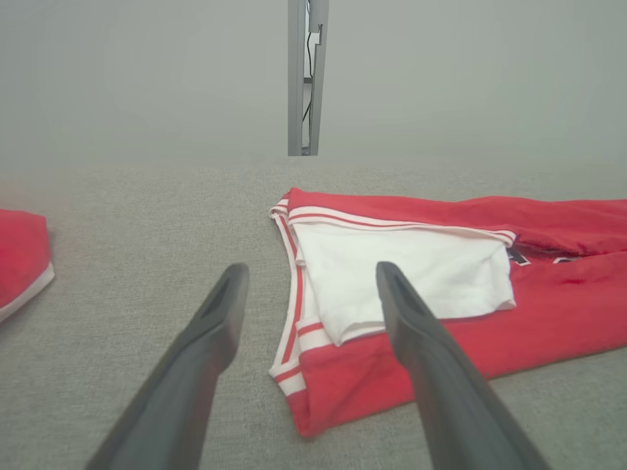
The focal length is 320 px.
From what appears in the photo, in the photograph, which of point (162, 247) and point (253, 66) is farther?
point (253, 66)

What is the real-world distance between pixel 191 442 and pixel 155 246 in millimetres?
206

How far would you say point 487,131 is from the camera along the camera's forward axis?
2.532 feet

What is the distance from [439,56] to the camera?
666 mm

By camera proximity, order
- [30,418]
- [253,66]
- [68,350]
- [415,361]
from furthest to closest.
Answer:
[253,66] > [68,350] > [30,418] > [415,361]

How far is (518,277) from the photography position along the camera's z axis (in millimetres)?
215

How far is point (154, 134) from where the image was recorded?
67.6 centimetres

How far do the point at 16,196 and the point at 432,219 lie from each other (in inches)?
15.14

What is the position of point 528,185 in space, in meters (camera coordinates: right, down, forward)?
(0.249, -0.058, 0.370)

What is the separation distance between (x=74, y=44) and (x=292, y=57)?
0.387 meters

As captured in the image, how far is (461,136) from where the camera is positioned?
30.43 inches

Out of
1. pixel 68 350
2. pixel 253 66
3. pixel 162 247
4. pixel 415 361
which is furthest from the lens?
pixel 253 66

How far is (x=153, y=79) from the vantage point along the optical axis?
24.27 inches

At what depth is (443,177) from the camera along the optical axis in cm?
37.6

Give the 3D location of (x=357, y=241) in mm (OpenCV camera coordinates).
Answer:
(30, 4, 220)

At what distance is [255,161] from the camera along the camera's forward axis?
40.1 centimetres

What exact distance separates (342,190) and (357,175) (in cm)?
5.0

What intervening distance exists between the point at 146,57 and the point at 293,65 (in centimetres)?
27.0

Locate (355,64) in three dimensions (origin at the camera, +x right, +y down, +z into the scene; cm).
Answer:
(8.4, -34.5, 66.2)

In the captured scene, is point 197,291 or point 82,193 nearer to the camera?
point 197,291

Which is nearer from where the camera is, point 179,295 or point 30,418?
point 30,418

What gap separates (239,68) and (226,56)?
2.9 centimetres

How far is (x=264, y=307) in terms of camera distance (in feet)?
0.654
